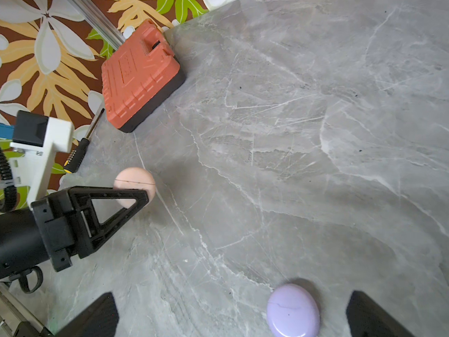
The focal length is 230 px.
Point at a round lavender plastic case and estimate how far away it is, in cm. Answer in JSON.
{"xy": [292, 309], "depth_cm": 21.2}
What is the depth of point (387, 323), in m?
0.074
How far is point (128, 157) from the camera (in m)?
0.496
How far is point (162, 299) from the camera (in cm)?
31.2
